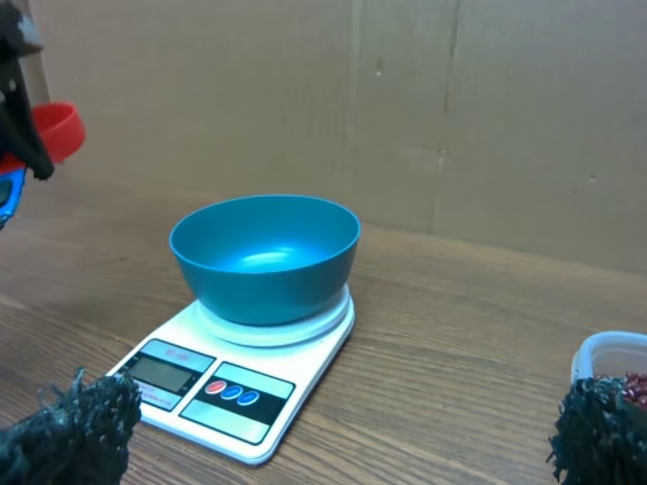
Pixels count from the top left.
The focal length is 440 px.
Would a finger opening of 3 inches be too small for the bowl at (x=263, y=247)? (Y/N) Y
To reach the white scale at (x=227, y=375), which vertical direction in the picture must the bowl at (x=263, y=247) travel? down
